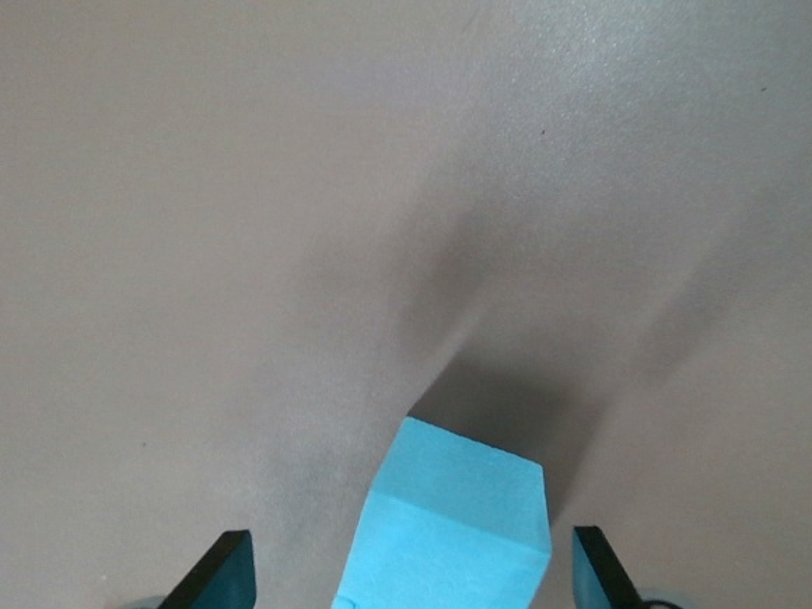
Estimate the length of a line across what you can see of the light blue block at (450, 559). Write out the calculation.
True span ≈ 5.9 cm
Edge pixels: (358, 525), (535, 590)
Span in the image = sqrt((535 - 358)^2 + (590 - 525)^2) = 189 px
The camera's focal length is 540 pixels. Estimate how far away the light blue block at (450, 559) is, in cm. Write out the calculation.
Distance = focal length * true span / span in the image = 540 * 5.9 / 189 = 16.9 cm
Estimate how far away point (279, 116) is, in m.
0.197
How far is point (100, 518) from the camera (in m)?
0.254
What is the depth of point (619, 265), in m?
0.195
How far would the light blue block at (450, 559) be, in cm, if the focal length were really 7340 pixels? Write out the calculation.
Distance = focal length * true span / span in the image = 7340 * 5.9 / 189 = 229.1 cm
